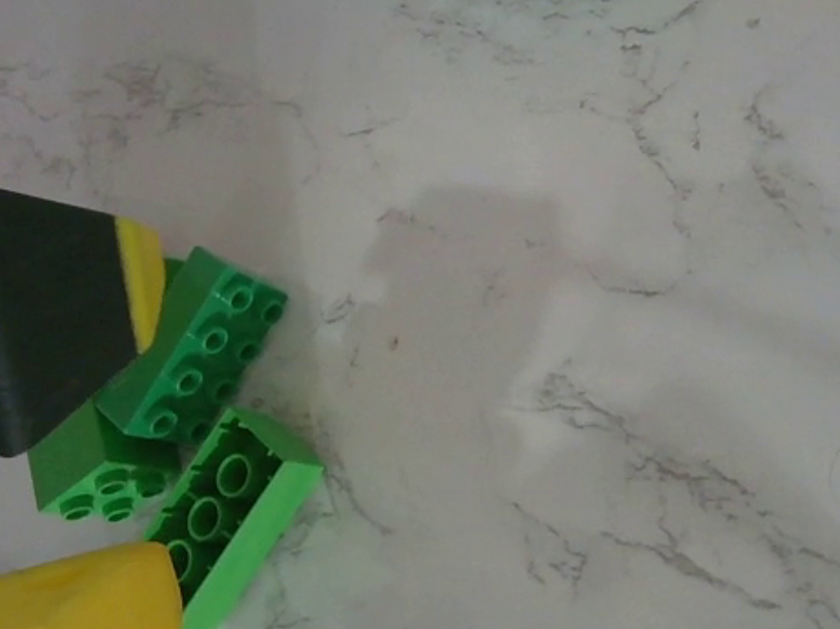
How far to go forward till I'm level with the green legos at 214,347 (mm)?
approximately 141 mm

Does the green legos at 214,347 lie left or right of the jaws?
left

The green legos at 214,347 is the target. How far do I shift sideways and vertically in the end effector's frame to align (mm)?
105 mm to the left / 39 mm down

